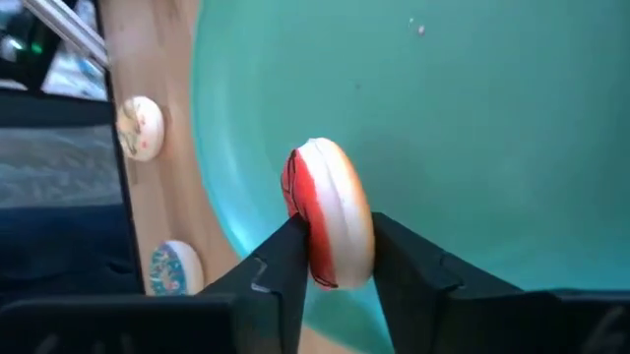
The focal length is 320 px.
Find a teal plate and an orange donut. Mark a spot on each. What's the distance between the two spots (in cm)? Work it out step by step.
Teal plate: pixel (473, 112), depth ≈ 10.3 cm
Orange donut: pixel (322, 190), depth ≈ 9.0 cm
Difference in the image plane ≈ 5.5 cm
Depth difference = 10.3 - 9.0 = 1.3 cm
Straight-line distance = √(difference in the image plane² + depth difference²) = √(5.5² + 1.3²) = 5.7 cm
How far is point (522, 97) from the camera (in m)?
0.094
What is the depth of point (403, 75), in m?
0.118
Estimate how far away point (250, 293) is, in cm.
5.8
